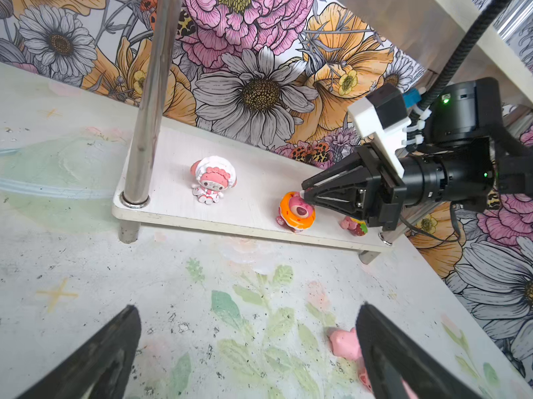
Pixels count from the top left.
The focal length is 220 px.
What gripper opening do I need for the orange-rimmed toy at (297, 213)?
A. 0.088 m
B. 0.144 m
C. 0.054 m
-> C
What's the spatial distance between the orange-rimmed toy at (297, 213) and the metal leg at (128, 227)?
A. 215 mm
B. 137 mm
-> A
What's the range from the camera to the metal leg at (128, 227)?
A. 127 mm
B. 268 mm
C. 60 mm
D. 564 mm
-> B
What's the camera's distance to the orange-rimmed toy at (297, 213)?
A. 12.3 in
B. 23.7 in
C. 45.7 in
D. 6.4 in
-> A
